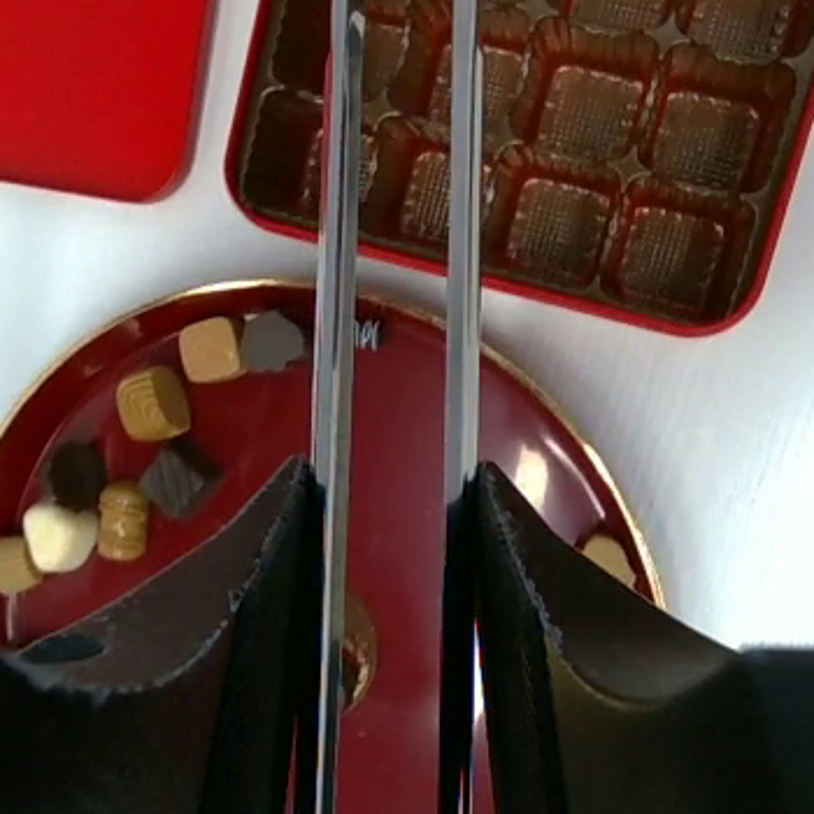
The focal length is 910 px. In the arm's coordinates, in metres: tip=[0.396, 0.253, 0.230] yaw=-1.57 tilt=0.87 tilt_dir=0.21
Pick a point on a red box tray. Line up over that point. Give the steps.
Red box tray: at (591, 68)
Going straight down, the gripper lands at: (527, 402)
Gap right in the picture ≈ 0.022 m
Gap up in the picture ≈ 0.122 m
Picture right, in the arm's axes = (cos(yaw), sin(yaw)) = (cos(-1.57), sin(-1.57)) = (0.001, -1.000)
Picture up, in the arm's axes = (-sin(yaw), cos(yaw)) = (1.000, 0.001)
Move = gap right * picture right + gap up * picture up = 0.022 * (0.001, -1.000) + 0.122 * (1.000, 0.001) = (0.122, -0.022) m
Goal = tip + move = (0.396, 0.253) + (0.122, -0.022) = (0.518, 0.231) m
Distance to move = sqrt(0.122^2 + (-0.022)^2) = 0.124 m
Lined up to begin with (within 0.02 m)? 0.124 >= 0.02, so no
